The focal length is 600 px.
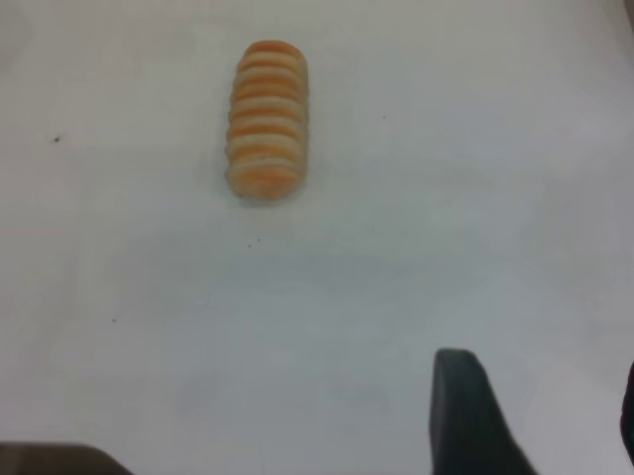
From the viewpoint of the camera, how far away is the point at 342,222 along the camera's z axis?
1.551ft

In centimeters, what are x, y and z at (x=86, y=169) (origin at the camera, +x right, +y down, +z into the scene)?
(-18.2, -5.9, 49.2)

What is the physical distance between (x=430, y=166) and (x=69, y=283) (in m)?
0.29

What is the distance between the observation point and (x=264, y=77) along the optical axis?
1.583 feet

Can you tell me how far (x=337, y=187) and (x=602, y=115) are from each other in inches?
9.39

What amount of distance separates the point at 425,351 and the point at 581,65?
0.31 meters

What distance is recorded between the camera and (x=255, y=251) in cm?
46.1

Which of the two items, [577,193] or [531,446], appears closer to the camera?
[531,446]

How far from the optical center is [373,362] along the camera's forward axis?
1.392 ft

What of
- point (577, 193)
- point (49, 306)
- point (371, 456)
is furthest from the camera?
point (577, 193)

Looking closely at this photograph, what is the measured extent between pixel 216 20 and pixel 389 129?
19.8cm

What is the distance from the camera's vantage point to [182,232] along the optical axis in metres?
0.47

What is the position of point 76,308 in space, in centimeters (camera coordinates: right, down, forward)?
(-17.0, 4.8, 44.0)

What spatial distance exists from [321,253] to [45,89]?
11.23 inches

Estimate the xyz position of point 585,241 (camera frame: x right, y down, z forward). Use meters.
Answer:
(0.211, 0.000, 0.467)

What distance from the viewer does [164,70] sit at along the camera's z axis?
53.8cm

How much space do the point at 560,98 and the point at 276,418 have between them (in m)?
0.36

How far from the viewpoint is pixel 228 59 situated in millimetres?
544

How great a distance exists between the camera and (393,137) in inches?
20.03

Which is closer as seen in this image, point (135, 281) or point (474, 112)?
point (135, 281)

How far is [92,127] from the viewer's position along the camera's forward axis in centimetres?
51.0

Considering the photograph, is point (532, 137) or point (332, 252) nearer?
point (332, 252)

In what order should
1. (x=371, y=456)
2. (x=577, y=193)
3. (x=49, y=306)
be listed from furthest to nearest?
1. (x=577, y=193)
2. (x=49, y=306)
3. (x=371, y=456)
